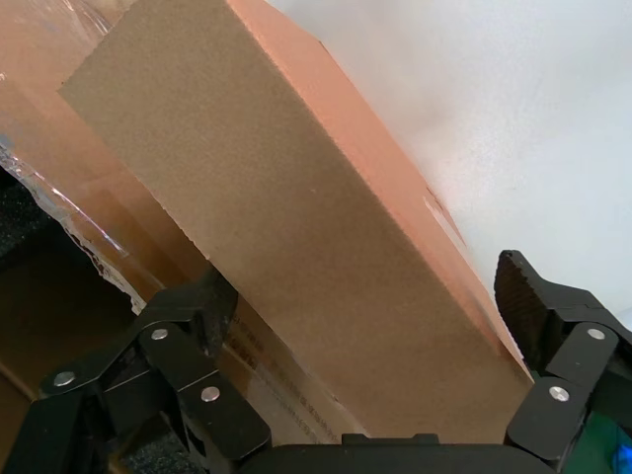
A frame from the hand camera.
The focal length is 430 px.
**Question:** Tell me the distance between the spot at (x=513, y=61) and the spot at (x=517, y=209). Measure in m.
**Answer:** 0.110 meters

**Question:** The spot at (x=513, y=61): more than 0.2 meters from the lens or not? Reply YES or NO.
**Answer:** YES

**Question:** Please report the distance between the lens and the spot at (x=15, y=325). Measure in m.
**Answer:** 0.432 meters

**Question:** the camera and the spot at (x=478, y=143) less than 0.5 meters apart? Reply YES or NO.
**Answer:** YES

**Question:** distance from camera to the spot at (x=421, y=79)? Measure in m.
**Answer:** 0.303 meters

